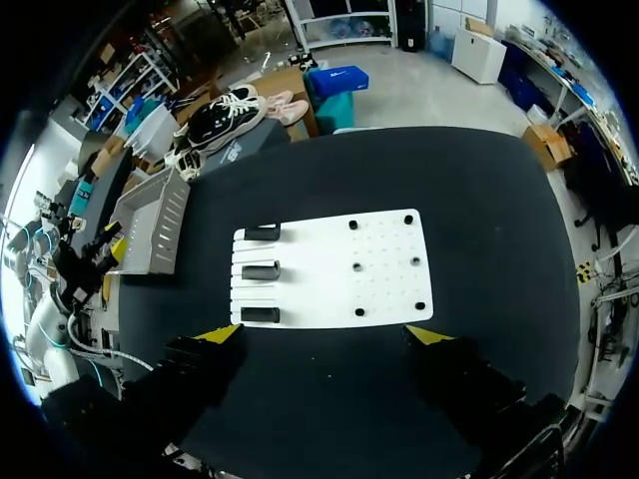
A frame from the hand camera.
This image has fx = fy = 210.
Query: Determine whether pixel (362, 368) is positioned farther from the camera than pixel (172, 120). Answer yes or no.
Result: No
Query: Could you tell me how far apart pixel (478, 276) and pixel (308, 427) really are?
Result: 34.4 cm
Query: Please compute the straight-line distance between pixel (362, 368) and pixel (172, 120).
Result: 199.4 cm
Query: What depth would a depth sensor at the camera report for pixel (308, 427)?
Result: 23.9 cm
